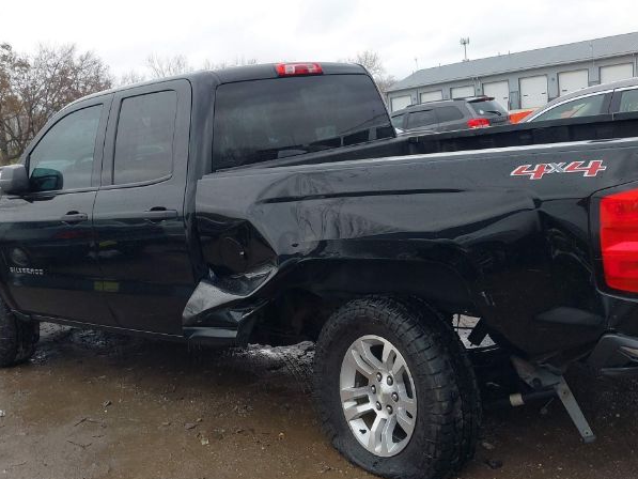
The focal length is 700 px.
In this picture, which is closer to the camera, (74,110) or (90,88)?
(74,110)

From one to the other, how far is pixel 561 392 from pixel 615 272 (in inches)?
27.7

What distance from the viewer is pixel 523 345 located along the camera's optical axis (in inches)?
108

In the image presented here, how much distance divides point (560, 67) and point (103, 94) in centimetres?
3378

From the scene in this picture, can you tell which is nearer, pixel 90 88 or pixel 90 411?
pixel 90 411

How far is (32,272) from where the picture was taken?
4820 millimetres

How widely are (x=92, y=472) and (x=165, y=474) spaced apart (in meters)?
0.42

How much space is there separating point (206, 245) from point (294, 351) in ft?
5.82

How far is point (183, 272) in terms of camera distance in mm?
3843

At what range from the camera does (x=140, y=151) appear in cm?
415

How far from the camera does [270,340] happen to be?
393 cm

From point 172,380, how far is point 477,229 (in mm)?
2962

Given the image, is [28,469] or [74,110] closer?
[28,469]

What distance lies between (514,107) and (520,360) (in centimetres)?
3529

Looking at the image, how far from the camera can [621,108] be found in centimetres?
676

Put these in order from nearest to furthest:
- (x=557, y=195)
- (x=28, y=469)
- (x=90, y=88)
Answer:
(x=557, y=195), (x=28, y=469), (x=90, y=88)

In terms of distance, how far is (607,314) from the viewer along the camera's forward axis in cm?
248

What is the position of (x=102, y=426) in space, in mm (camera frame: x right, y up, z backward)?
(-1312, -1130, -4300)

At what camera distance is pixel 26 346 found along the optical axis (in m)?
5.50

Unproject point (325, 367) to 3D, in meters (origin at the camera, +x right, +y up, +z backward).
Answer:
(0.03, -0.61, -3.38)

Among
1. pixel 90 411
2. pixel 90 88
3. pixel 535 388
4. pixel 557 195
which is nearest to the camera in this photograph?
pixel 557 195

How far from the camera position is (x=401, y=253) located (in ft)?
9.52

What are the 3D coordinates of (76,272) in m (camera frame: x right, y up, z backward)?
(-1.53, -0.21, -4.52)
